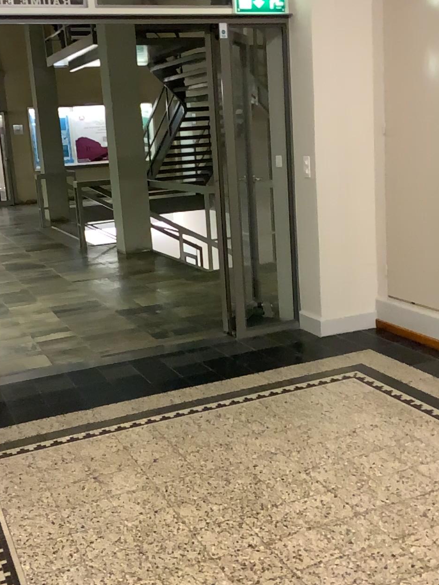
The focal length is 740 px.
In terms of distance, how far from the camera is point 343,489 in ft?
9.78

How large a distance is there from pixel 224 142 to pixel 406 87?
1205 mm

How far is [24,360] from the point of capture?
4750mm

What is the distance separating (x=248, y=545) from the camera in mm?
2629

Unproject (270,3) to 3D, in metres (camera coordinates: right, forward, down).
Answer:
(0.33, 4.74, -1.87)

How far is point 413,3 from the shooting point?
14.5ft

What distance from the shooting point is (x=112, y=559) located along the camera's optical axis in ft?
8.49

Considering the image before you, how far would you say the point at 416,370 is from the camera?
4.28 m

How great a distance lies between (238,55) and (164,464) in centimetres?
280

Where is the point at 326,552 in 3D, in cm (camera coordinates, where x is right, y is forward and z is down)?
(36, 256, 88)

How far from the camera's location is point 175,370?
14.8 feet

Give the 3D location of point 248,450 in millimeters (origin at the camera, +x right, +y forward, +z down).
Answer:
(134, 3395, 718)

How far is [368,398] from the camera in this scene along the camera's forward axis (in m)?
3.93

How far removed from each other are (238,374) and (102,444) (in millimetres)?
1064

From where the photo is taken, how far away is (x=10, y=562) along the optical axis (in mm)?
2594
